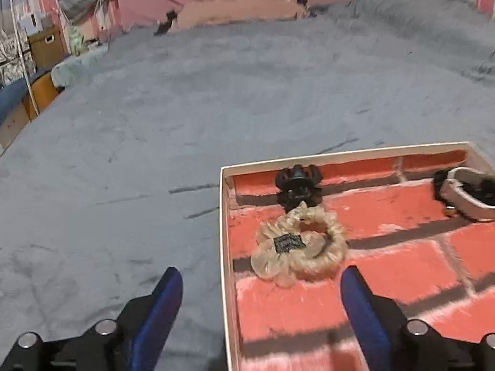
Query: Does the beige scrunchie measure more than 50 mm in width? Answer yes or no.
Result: yes
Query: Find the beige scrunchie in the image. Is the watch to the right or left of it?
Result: right
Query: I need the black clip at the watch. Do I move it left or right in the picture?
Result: right
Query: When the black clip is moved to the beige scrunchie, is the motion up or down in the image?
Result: down
